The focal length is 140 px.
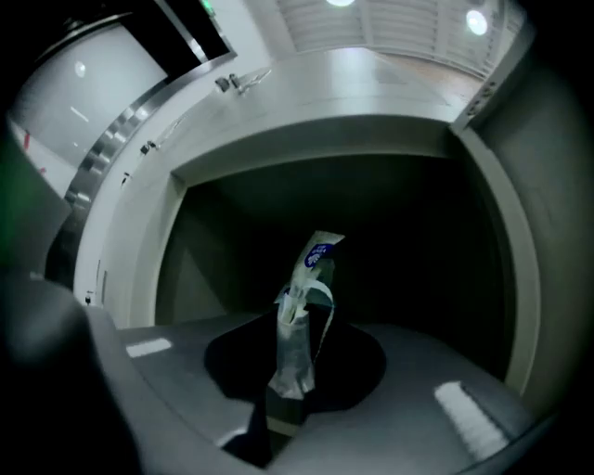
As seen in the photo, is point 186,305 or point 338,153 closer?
point 338,153

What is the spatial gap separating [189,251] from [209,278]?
0.051m

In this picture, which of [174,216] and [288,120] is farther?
[174,216]

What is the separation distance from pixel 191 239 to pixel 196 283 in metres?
0.058

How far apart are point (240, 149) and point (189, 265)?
15.3 centimetres

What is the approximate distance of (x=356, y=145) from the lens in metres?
0.074

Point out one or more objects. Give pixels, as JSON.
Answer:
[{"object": "bag", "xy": [310, 269]}]

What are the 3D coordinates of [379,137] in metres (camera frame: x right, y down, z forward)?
(0.047, -0.057, 0.064)

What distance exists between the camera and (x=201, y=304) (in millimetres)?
161

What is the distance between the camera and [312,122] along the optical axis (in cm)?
6.5

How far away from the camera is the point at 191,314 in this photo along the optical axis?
0.143 metres

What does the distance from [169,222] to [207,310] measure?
0.440 feet

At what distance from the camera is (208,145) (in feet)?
0.295

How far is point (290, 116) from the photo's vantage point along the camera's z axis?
6.9cm

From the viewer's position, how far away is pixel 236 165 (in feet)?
0.329

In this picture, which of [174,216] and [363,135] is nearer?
[363,135]

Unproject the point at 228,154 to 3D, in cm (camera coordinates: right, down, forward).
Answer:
(-5.1, -5.9, 8.8)

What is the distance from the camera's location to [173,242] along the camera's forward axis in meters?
0.129
